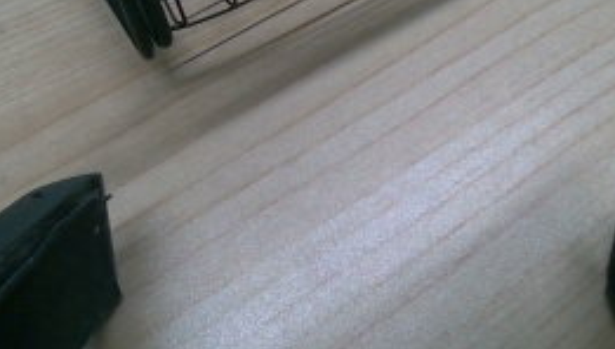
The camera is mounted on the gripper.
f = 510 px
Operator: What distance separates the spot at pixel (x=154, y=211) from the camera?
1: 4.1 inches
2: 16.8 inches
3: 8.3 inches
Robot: 1
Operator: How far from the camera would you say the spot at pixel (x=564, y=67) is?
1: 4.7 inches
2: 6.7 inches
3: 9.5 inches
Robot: 1
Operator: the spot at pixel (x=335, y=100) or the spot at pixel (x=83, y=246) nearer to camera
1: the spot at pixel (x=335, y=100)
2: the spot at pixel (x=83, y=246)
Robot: 2
